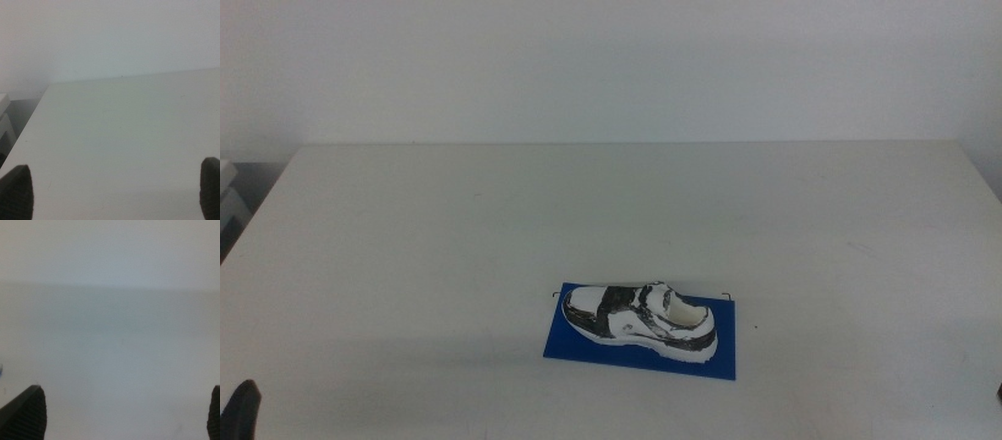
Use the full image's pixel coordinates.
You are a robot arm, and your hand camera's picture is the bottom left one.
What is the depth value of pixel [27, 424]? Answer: Roughly 0.095 m.
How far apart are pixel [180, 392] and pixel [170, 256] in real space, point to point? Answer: ~0.338 m
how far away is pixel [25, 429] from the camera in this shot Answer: 0.093 m or so.
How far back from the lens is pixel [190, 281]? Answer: It's roughly 0.613 m from the lens.
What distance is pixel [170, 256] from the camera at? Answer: Estimated at 0.588 m.
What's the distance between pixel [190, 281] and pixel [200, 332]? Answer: Roughly 0.181 m.
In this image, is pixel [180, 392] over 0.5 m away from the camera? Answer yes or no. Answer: no
